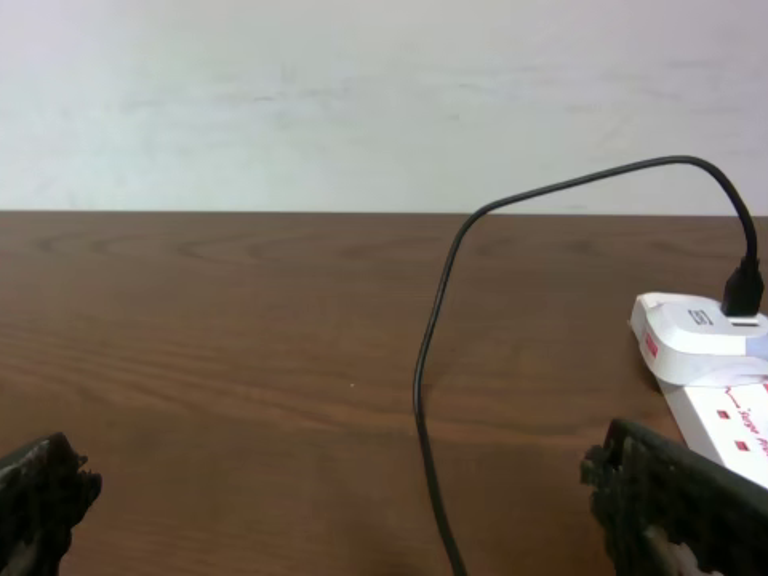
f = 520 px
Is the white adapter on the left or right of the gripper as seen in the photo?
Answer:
right
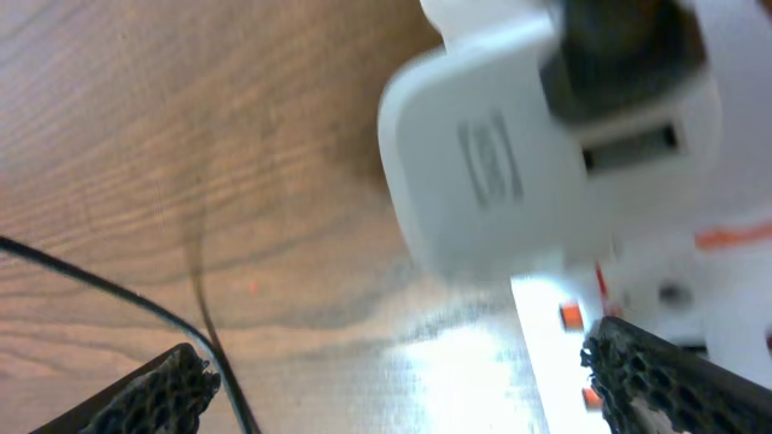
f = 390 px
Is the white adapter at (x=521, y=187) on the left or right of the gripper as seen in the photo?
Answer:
right
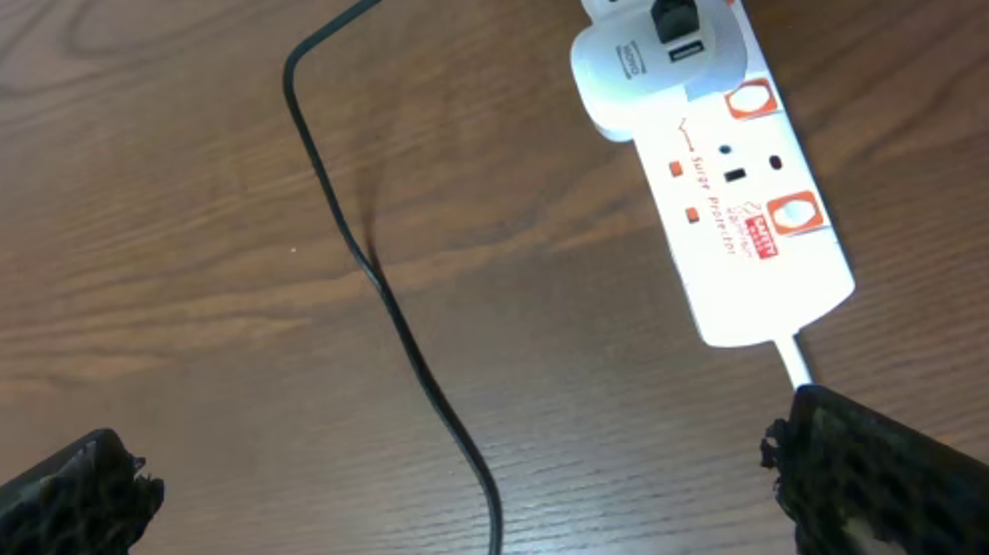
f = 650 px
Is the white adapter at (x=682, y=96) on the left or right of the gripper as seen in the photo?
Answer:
right
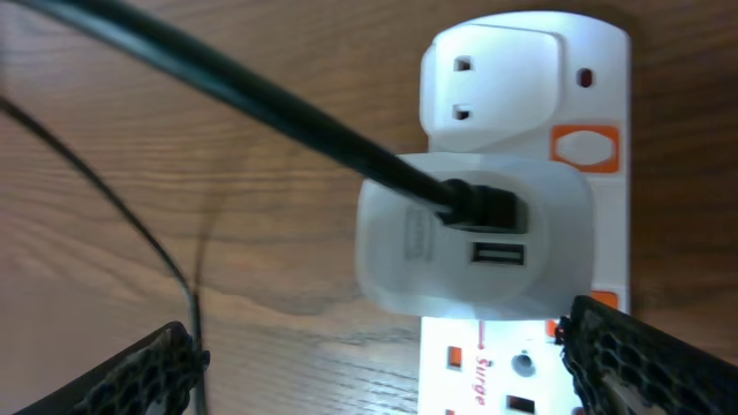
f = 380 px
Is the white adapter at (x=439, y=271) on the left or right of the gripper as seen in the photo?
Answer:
right
